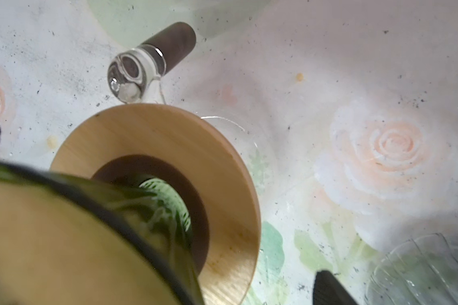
[INFO] estimated depth of the wooden collar at [220, 169]: 10.7 cm
[INFO] Up or down in image to aim the jaws at the wooden collar at [220, 169]: Up
[INFO] the wooden collar at [220, 169] lateral position vs fingertips: 0.3 cm left
